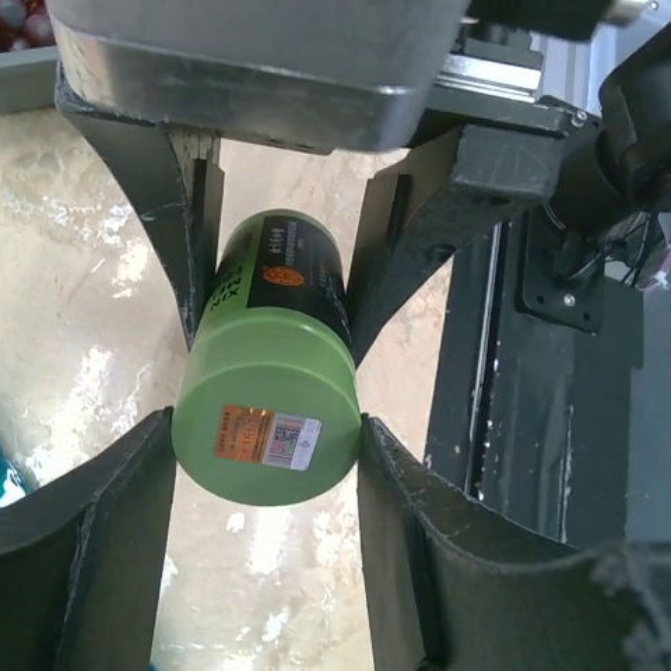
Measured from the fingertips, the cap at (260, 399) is 1.7 centimetres away.
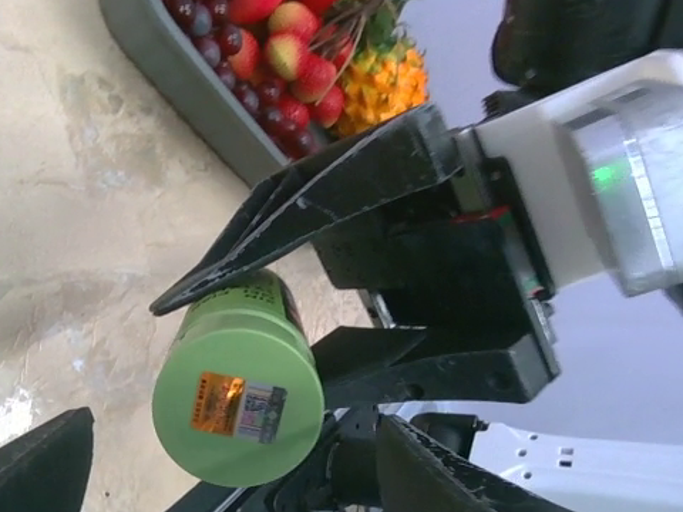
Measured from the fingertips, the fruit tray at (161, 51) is 30.3 centimetres away.
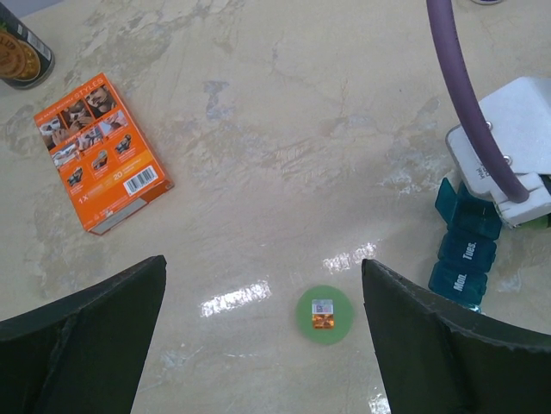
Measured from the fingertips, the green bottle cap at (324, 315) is 16.1 centimetres away.
